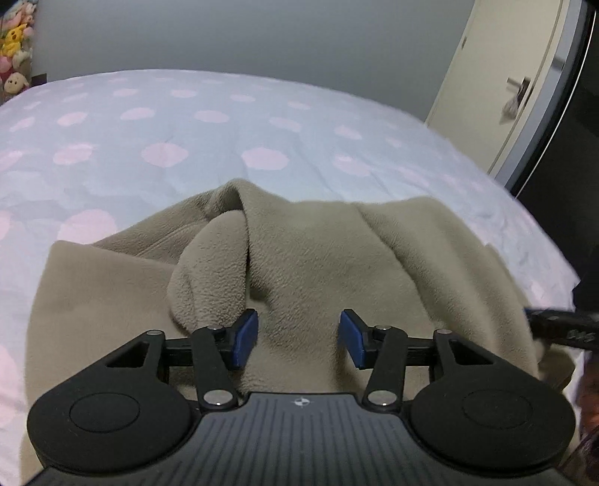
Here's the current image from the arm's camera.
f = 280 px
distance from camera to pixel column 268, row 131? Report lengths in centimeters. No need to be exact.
It's about 46 cm away.
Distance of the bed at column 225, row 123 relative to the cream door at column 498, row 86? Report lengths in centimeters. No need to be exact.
About 212 cm apart.
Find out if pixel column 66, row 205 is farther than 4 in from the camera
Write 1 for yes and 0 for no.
1
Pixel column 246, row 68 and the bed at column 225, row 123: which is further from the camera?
That's pixel column 246, row 68.
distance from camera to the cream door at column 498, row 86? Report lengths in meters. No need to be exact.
Its depth is about 1.38 m.
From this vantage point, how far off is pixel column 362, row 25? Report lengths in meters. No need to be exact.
Maybe 1.41 m.
